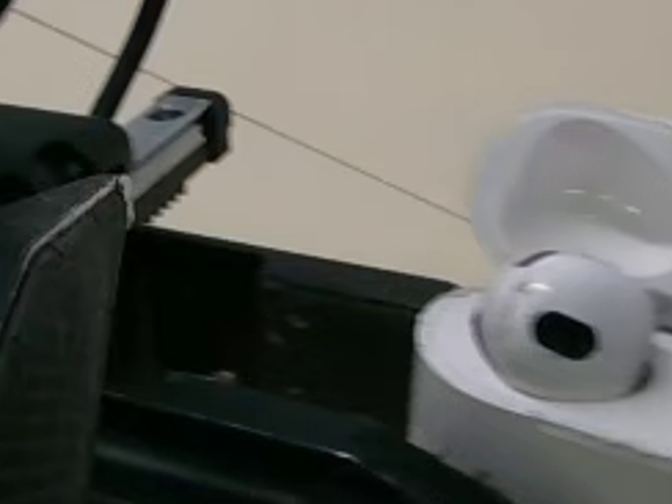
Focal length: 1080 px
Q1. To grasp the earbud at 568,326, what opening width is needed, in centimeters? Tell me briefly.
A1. Around 1.7 cm across.

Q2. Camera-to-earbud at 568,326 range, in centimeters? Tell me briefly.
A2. Somewhere near 10.5 cm.

